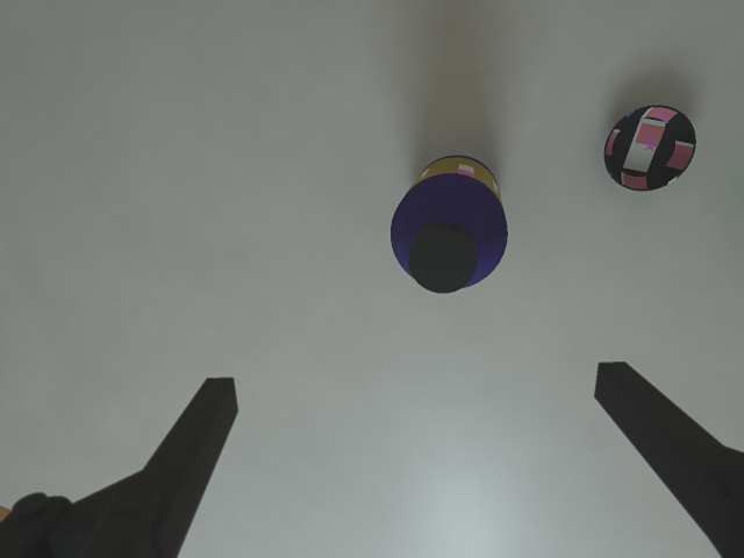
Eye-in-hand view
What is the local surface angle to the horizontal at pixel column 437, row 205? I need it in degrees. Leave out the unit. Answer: 58
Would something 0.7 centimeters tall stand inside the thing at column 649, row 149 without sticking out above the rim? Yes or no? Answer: Yes
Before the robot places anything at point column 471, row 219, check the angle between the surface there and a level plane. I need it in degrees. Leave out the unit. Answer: 59
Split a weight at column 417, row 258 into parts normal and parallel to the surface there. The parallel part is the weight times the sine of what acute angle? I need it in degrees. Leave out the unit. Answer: 0
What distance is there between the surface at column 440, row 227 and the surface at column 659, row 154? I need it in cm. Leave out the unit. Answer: 18.7
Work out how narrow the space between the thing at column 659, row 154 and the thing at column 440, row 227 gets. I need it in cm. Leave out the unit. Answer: 6.5
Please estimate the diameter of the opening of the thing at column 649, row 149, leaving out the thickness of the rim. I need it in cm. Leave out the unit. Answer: 4.8
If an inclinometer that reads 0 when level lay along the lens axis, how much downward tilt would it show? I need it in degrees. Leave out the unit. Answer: 67
